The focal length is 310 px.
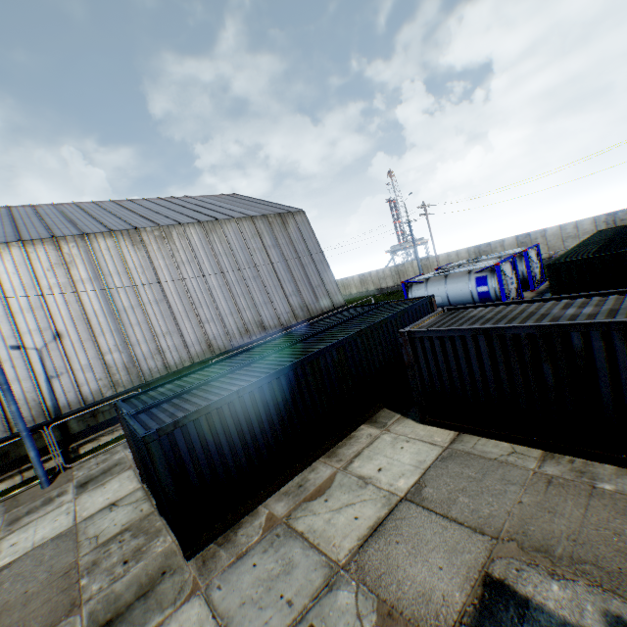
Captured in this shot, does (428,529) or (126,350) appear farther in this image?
(126,350)

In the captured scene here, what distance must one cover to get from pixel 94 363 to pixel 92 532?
10589mm

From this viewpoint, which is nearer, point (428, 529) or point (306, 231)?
point (428, 529)

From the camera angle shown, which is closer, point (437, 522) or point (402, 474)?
point (437, 522)

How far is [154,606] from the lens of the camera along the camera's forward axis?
605 centimetres

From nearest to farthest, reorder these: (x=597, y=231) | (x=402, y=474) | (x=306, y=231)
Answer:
(x=402, y=474)
(x=597, y=231)
(x=306, y=231)

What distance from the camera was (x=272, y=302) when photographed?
24578 millimetres

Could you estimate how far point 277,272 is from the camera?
25672mm

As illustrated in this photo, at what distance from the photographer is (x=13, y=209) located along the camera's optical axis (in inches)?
956

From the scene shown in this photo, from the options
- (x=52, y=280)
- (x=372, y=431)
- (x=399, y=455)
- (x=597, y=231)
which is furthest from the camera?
(x=597, y=231)

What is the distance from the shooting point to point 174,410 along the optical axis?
8117 millimetres

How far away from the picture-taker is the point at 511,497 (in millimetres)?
6219

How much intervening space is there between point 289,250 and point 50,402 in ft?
61.4

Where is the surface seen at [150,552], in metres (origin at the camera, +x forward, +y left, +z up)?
(7.53, 3.92, -5.73)

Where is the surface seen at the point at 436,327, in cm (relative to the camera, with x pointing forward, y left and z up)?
(898, -352, -41)

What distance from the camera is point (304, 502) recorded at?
7.73 metres

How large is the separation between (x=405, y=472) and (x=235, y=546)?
426 cm

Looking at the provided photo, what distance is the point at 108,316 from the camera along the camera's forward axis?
18.2 metres

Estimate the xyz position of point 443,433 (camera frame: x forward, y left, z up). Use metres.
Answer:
(8.88, -3.68, -3.40)

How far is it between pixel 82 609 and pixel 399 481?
7184mm

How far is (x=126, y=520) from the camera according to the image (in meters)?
9.02

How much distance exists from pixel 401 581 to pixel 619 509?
3946mm

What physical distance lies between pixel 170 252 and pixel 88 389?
9.64m
